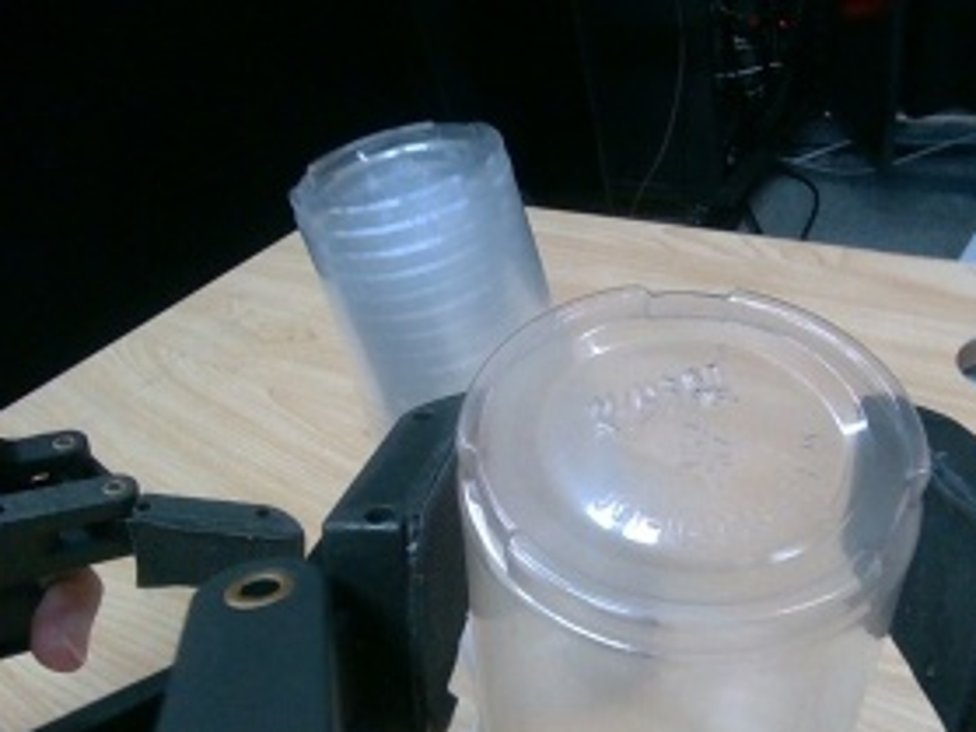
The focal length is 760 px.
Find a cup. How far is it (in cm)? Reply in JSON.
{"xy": [407, 201], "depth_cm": 16.3}
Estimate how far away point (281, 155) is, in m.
1.233
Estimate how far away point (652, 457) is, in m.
0.082
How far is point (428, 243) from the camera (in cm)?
16.5
